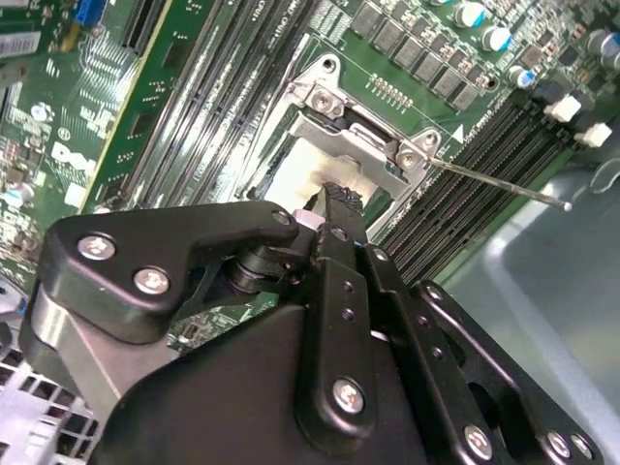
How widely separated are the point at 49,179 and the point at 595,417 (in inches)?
9.46

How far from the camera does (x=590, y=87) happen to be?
16.3 centimetres

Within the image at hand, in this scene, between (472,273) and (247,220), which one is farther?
(472,273)

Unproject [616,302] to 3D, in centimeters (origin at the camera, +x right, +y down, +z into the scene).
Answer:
(11.3, 2.6, 13.9)

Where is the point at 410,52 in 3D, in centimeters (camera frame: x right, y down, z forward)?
(4.0, -6.9, 14.8)

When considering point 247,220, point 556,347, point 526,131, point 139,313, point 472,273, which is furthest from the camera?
point 472,273

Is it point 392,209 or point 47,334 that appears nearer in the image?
point 47,334

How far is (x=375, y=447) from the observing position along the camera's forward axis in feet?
0.21

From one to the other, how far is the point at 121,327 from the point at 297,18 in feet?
0.43

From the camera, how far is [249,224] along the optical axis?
0.10m

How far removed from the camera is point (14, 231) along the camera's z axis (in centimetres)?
19.5

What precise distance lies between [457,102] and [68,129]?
0.552ft

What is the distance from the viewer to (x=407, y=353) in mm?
84

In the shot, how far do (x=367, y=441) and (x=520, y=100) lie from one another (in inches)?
5.96

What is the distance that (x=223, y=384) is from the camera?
0.202 feet

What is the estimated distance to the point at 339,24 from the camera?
14.9cm

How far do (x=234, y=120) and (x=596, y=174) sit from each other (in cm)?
15.9

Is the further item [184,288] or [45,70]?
[45,70]

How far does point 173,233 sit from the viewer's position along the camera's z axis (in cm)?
8.3

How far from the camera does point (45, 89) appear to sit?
0.16 m

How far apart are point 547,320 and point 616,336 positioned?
25mm

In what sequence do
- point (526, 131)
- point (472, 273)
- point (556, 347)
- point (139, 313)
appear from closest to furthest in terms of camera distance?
point (139, 313), point (556, 347), point (526, 131), point (472, 273)

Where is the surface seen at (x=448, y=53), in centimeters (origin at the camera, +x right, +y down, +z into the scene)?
(5.6, -7.1, 15.4)
